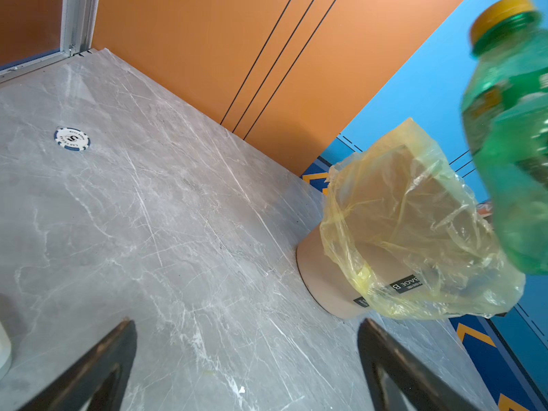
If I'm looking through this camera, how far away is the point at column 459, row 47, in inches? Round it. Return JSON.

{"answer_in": 21}

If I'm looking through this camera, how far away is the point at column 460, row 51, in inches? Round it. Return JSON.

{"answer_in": 21}

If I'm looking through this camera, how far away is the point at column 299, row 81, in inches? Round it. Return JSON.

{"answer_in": 21}

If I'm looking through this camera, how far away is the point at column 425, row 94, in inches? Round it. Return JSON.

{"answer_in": 23}

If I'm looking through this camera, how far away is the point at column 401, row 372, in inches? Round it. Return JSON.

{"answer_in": 3}

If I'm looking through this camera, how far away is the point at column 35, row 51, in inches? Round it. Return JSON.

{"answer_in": 15}

